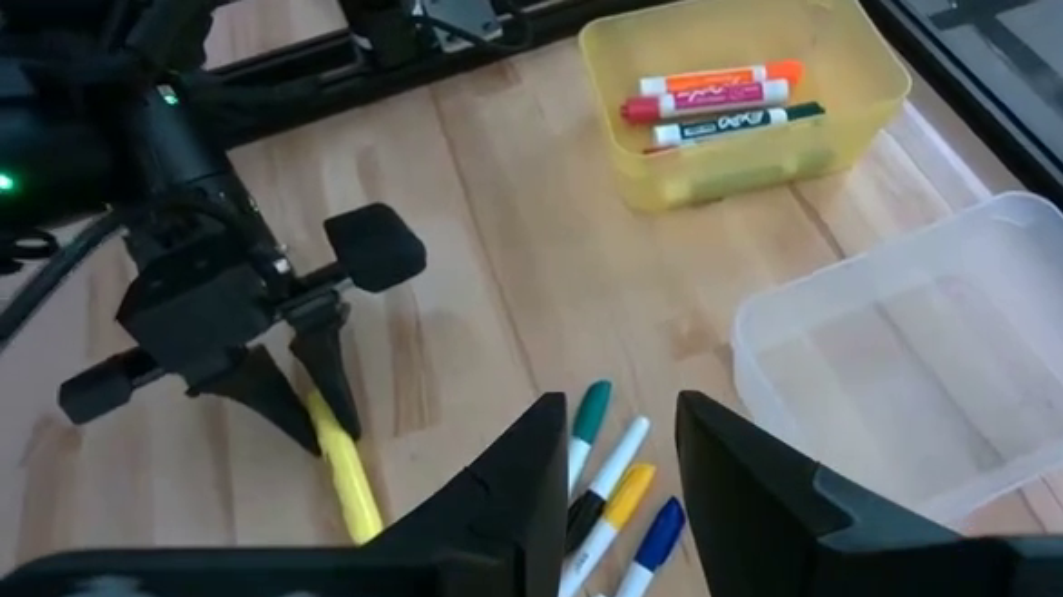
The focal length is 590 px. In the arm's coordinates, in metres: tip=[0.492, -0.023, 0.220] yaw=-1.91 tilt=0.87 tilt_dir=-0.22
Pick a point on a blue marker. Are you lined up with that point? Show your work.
Blue marker: at (663, 536)
Spot straight below the gripper: (657, 565)
Error right in the image ≈ 0.004 m
Error up in the image ≈ 0.014 m
Image right, in the arm's axes = (cos(yaw), sin(yaw)) = (cos(-1.91), sin(-1.91)) = (-0.333, -0.943)
Image up, in the arm's axes = (-sin(yaw), cos(yaw)) = (0.943, -0.333)
Move = error right × image right + error up × image up = 0.004 × (-0.333, -0.943) + 0.014 × (0.943, -0.333) = (0.012, -0.008) m
Target = tip + move = (0.492, -0.023) + (0.012, -0.008) = (0.504, -0.031) m
Length of the move = √(0.012² + (-0.008)²) = 0.014 m
Lined up (within 0.02 m)? 0.014 < 0.02, so yes
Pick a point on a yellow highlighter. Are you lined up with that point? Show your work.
Yellow highlighter: at (352, 487)
Spot straight below the gripper: (657, 565)
Error right in the image ≈ -0.163 m
Error up in the image ≈ 0.040 m
Image right, in the arm's axes = (cos(yaw), sin(yaw)) = (cos(-1.91), sin(-1.91)) = (-0.333, -0.943)
Image up, in the arm's axes = (-sin(yaw), cos(yaw)) = (0.943, -0.333)
Move = error right × image right + error up × image up = -0.163 × (-0.333, -0.943) + 0.040 × (0.943, -0.333) = (0.092, 0.140) m
Target = tip + move = (0.492, -0.023) + (0.092, 0.140) = (0.584, 0.117) m
Length of the move = √(0.092² + 0.140²) = 0.168 m
Lined up (within 0.02 m)? 0.168 ≥ 0.02, so no
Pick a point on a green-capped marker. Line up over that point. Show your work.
Green-capped marker: at (594, 405)
Spot straight below the gripper: (657, 565)
Error right in the image ≈ -0.030 m
Error up in the image ≈ 0.086 m
Image right, in the arm's axes = (cos(yaw), sin(yaw)) = (cos(-1.91), sin(-1.91)) = (-0.333, -0.943)
Image up, in the arm's axes = (-sin(yaw), cos(yaw)) = (0.943, -0.333)
Move = error right × image right + error up × image up = -0.030 × (-0.333, -0.943) + 0.086 × (0.943, -0.333) = (0.091, 0.000) m
Target = tip + move = (0.492, -0.023) + (0.091, 0.000) = (0.583, -0.023) m
Length of the move = √(0.091² + 0.000²) = 0.091 m
Lined up before the move (within 0.02 m)? 0.091 ≥ 0.02, so no
